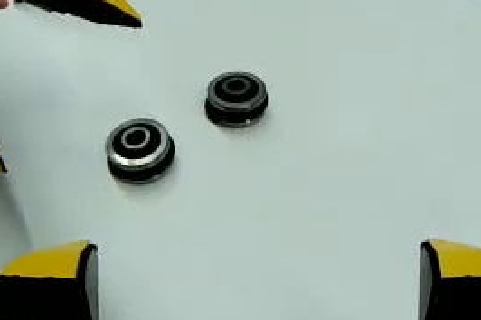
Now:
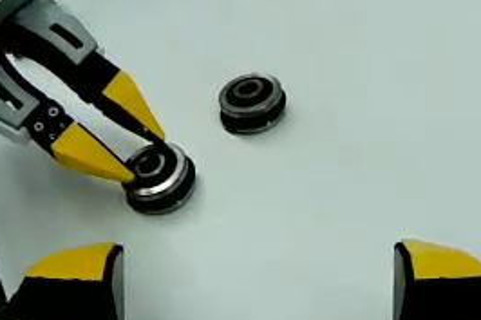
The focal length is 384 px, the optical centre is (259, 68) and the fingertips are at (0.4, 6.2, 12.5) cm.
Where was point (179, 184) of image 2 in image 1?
[159, 161]
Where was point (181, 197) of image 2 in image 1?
[159, 173]
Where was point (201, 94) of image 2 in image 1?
[191, 80]
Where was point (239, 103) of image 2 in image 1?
[226, 98]
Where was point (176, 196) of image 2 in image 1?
[155, 171]
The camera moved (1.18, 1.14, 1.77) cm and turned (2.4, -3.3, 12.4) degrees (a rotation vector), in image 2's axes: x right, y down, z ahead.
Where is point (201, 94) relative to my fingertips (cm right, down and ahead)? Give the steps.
In image 1: (191, 80)
Lens distortion: small
With the camera's turn undone = (191, 80) rotated by (-2.4, 3.3, -12.4) degrees = (219, 108)
Shift in x = 219 - 201 = 18 px
Pixels from centre = 219 - 259 = -40 px
Depth = (focal length * move right - pixels from centre * move ahead) / shift = (384 * 1.18 - (-40) * 1.77) / 18 = (453.12 - (-70.8)) / 18 = 523.92 / 18 = 29.1 cm
Right of the camera = (x - centre x) * depth / focal length = (201 - 259) * 29.1 / 384 = -4.4 cm
Down from the camera = (y - centre y) * depth / focal length = (94 - 68) * 29.1 / 384 = 2.0 cm
From the fingertips = (right, down, depth) - fingertips = (-4.4, 2.0, 29.1) - (0.4, 6.2, 12.5) = (-4.8, -4.2, 16.6) cm
Between the fingers? no
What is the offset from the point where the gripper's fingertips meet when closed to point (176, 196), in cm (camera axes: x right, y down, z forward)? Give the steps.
In image 1: (155, 171)
Lens distortion: small
With the camera's turn undone = (155, 171) rotated by (-2.4, 3.3, -12.4) degrees = (203, 205)
Shift in x = 203 - 176 = 27 px
Pixels from centre = 203 - 259 = -56 px
Depth = (focal length * move right - pixels from centre * move ahead) / shift = (384 * 1.18 - (-56) * 1.77) / 27 = (453.12 - (-99.12)) / 27 = 552.24 / 27 = 20.5 cm
Right of the camera: about -4.7 cm
Down from the camera: about 7.2 cm
From the fingertips = (right, down, depth) - fingertips = (-4.7, 7.2, 20.5) - (0.4, 6.2, 12.5) = (-5.1, 1.0, 8.0) cm
Between the fingers? no
